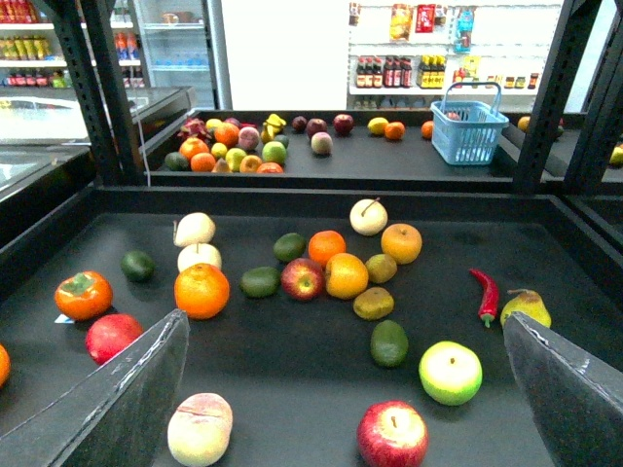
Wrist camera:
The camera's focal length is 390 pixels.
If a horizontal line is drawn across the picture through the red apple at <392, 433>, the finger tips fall above it.
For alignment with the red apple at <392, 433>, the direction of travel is right.
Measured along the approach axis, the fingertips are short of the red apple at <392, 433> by 19 centimetres.
